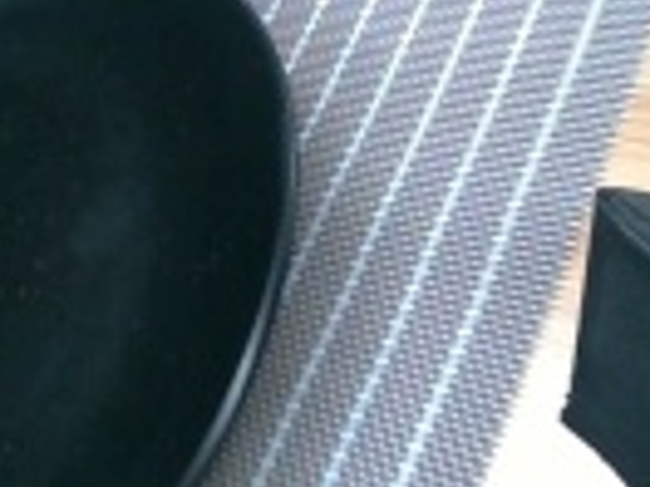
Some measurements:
Tell me how far into the scene the plate at [36, 199] sits, measured from the camera. (in cm) No need to be exact.

25 cm

Need depth of pixel [524, 56] from the camera. (in cm) No need to be exact.

23 cm

Does the camera see pixel [125, 277] from a shorter distance than pixel [603, 430]? (Y/N)

N

Say the depth of pixel [27, 209]. (in cm) No need to be exact.

25 cm

distance the plate at [36, 199] and pixel [524, 56]
(in cm) No need to be exact.

11 cm

How far is pixel [361, 100] from me, looking through this camera? (in cm) No need to be exact.

24 cm

